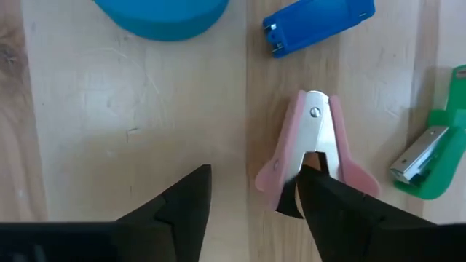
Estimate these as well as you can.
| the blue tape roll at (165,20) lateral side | left |
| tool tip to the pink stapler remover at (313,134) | 3.2 centimeters |
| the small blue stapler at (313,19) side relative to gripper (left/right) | right |
